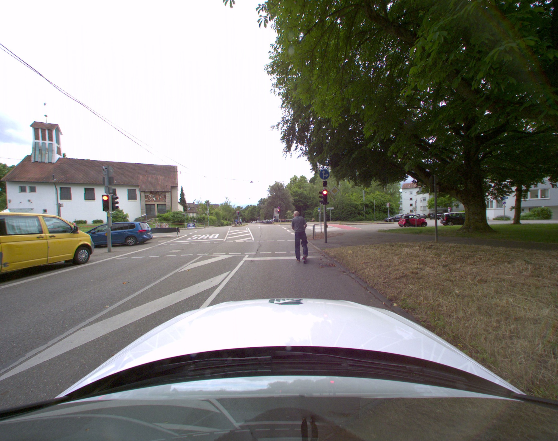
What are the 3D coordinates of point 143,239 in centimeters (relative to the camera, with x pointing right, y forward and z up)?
(-952, 1424, -139)

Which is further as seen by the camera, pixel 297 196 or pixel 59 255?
pixel 297 196

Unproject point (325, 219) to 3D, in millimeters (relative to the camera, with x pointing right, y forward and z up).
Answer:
(9043, 44224, -17)

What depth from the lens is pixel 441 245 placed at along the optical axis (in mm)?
7508

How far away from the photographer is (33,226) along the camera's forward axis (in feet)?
21.3

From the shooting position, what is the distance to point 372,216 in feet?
140

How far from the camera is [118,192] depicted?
135 feet

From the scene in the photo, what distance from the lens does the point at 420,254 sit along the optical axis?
6154 mm

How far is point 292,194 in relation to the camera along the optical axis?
6205 cm

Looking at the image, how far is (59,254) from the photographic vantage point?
23.4ft

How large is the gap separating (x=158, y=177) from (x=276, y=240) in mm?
42346

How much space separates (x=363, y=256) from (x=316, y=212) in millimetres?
41455

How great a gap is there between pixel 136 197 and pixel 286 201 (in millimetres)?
31969

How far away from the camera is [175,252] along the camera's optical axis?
10241 millimetres

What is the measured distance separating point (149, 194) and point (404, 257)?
4748cm

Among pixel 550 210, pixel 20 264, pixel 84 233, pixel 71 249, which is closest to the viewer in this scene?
pixel 20 264

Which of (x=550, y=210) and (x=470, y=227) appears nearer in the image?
(x=470, y=227)

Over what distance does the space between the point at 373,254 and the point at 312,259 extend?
219 centimetres

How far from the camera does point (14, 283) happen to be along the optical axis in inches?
220

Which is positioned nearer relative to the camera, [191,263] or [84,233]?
[191,263]

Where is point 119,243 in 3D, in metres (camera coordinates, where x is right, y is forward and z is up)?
(-10.75, 13.77, -1.58)

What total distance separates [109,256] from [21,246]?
406cm

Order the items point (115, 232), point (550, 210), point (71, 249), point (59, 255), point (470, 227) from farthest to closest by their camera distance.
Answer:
point (550, 210) > point (115, 232) > point (470, 227) > point (71, 249) > point (59, 255)
